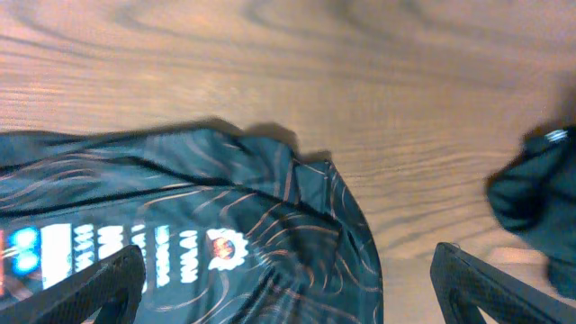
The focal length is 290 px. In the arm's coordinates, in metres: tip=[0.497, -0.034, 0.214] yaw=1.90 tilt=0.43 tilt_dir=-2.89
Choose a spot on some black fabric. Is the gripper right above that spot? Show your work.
Black fabric: at (533, 188)
Spot straight below the gripper: (278, 195)
Error right in the image: about 0.263 m
Error up in the image: about 0.008 m
Image right, in the arm's axes = (cos(yaw), sin(yaw)) = (cos(1.90), sin(1.90)) = (-0.323, 0.946)
Image up, in the arm's axes = (-sin(yaw), cos(yaw)) = (-0.946, -0.323)
Move = error right * image right + error up * image up = 0.263 * (-0.323, 0.946) + 0.008 * (-0.946, -0.323) = (-0.093, 0.246) m
New position = tip + move = (0.497, -0.034) + (-0.093, 0.246) = (0.404, 0.212) m
Length of the move = sqrt((-0.093)^2 + 0.246^2) = 0.263 m
Lined up (within 0.02 m)? 0.263 >= 0.02, so no
